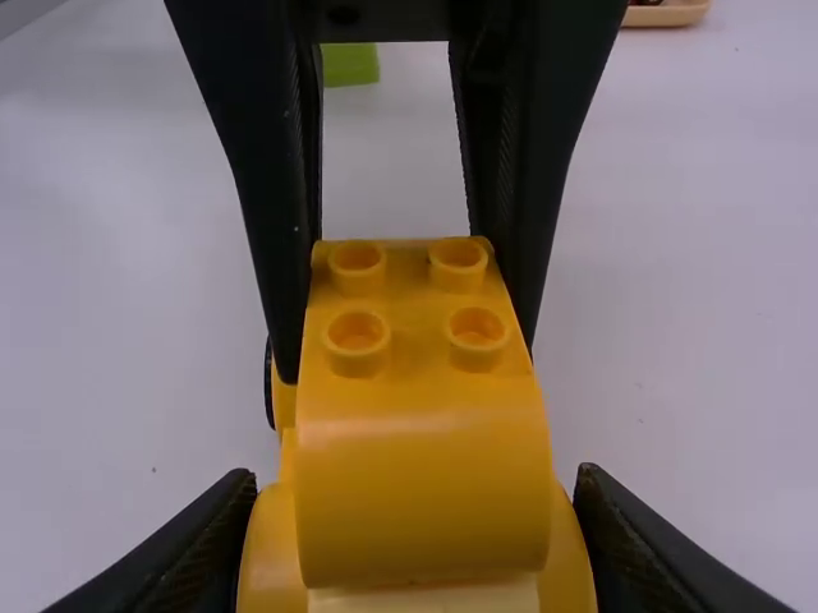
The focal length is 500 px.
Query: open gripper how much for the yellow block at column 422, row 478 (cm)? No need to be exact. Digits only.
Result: 3
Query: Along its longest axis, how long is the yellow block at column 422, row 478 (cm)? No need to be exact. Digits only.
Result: 5
